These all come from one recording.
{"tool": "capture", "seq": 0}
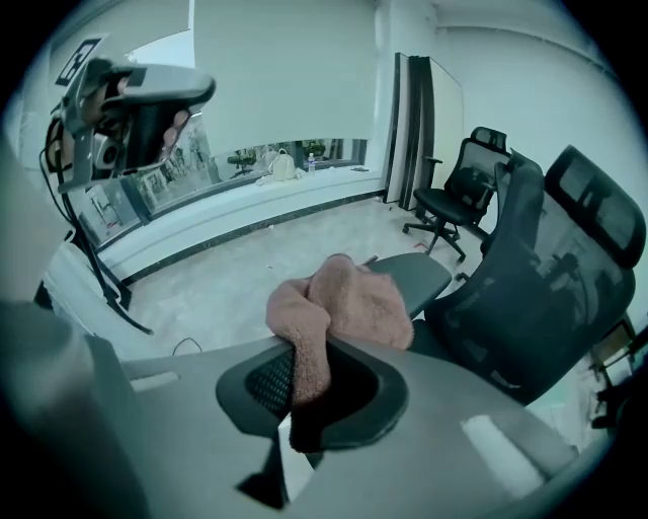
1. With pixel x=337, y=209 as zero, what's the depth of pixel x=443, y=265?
-0.655 meters
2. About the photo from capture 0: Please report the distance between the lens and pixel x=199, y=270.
1.158 meters
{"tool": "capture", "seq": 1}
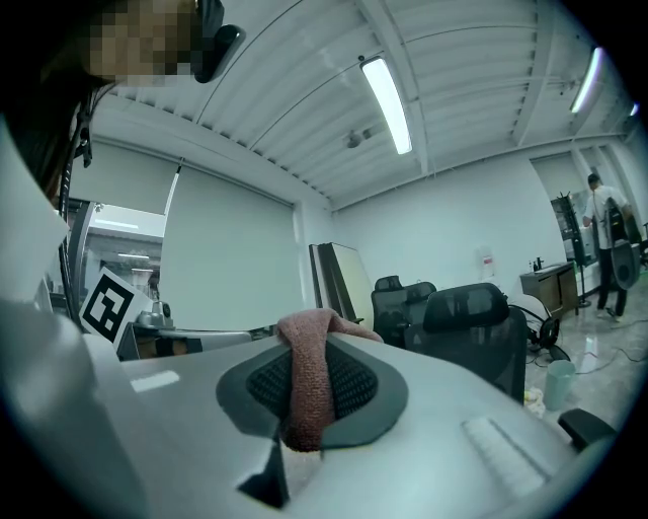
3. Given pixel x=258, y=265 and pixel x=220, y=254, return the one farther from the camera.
Pixel x=258, y=265
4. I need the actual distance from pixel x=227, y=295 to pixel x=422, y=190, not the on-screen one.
3.415 meters
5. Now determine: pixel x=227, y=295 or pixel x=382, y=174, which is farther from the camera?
Pixel x=382, y=174
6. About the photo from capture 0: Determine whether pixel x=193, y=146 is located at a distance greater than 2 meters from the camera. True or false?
False
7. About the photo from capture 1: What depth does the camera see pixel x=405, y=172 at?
2.408 meters
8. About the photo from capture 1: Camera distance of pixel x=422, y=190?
2.366 meters
